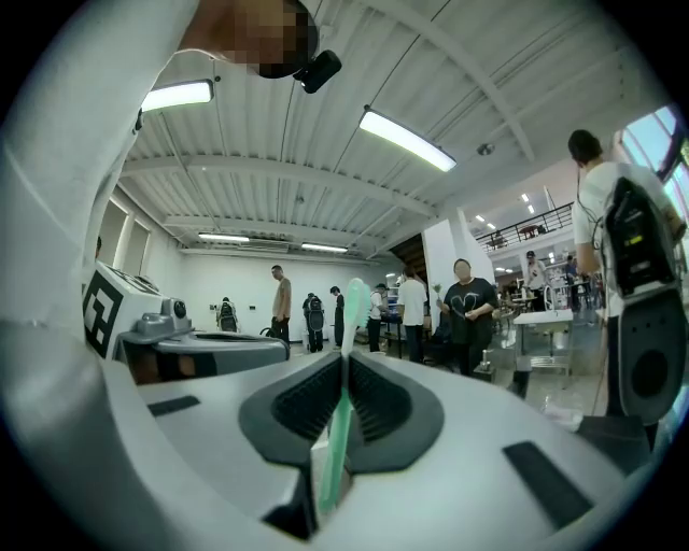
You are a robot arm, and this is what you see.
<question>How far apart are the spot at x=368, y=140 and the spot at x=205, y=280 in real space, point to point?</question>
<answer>Approx. 14.6 ft.</answer>
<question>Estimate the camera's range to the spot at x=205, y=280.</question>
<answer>Approx. 10.8 ft.</answer>
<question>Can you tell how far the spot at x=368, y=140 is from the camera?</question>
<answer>Approx. 4.2 ft.</answer>
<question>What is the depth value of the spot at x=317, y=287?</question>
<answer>Approx. 13.2 ft.</answer>
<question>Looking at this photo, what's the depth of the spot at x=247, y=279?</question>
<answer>Approx. 12.1 ft.</answer>
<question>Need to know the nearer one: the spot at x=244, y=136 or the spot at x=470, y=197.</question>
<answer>The spot at x=244, y=136.</answer>
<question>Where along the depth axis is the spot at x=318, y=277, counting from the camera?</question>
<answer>Approx. 13.3 ft.</answer>
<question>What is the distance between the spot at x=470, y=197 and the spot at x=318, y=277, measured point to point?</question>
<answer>Approx. 11.5 ft.</answer>
